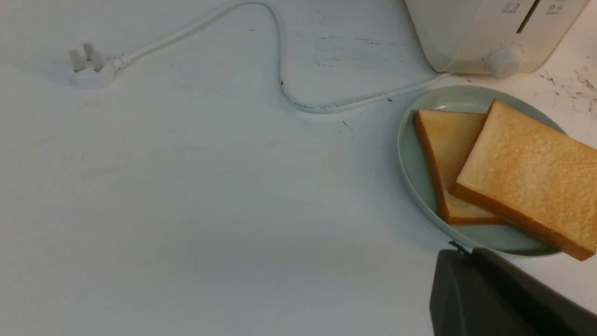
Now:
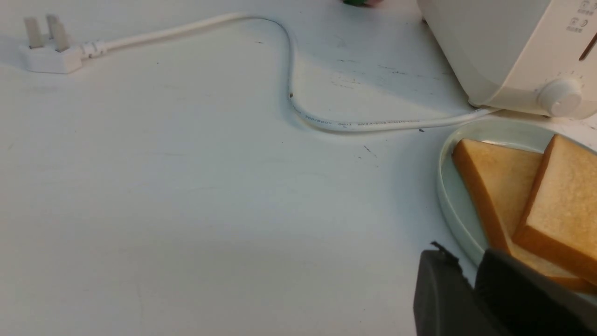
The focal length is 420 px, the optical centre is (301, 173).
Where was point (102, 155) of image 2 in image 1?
[148, 156]
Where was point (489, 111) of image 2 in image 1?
[449, 74]
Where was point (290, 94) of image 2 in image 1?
[281, 82]
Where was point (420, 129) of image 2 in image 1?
[389, 98]
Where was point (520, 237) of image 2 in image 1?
[454, 189]
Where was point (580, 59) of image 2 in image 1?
[517, 32]
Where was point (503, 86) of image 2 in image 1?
[454, 59]
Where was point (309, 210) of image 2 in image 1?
[301, 182]
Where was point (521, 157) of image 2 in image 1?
[466, 120]
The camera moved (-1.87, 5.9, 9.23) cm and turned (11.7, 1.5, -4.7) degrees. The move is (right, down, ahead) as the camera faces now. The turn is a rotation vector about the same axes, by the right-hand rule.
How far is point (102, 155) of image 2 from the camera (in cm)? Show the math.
Match in image 1: (148, 156)
Lens distortion: small
Without the rotation = (148, 156) rotated by (-11.7, -1.5, 4.7) degrees = (132, 229)
Disparity in y = 229 - 155 = 74 px
Pixels from centre = 229 - 173 = 56 px
Depth = (focal length · move down - pixels from centre · move ahead) / disparity = (420 · 5.9 - 56 · 9.23) / 74 = (2478 - 516.88) / 74 = 1961.12 / 74 = 26.5 cm
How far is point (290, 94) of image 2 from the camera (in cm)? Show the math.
Match in image 1: (281, 82)
Lens distortion: small
Without the rotation = (281, 82) rotated by (-11.7, -1.5, 4.7) degrees = (274, 167)
Disparity in y = 167 - 94 = 73 px
Pixels from centre = 167 - 173 = -6 px
Depth = (focal length · move down - pixels from centre · move ahead) / disparity = (420 · 5.9 - (-6) · 9.23) / 73 = (2478 - (-55.38)) / 73 = 2533.38 / 73 = 34.7 cm
